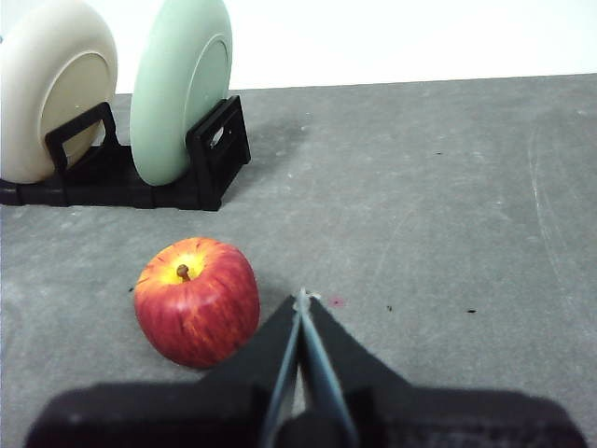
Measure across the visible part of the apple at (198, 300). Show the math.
Actual size ≈ 6.7 cm
Edges: (145, 333), (252, 269)
Apparent size = √((252 − 145)² + (333 − 269)²) = 125 px
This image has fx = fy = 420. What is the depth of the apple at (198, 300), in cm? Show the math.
Distance = focal length × actual size / apparent size = 420 × 6.7 / 125 = 22.5 cm
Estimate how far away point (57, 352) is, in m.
0.28
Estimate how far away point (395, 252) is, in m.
0.34
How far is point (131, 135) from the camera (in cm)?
33.7
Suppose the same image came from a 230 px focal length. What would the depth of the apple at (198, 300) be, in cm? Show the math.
Distance = focal length × actual size / apparent size = 230 × 6.7 / 125 = 12.3 cm
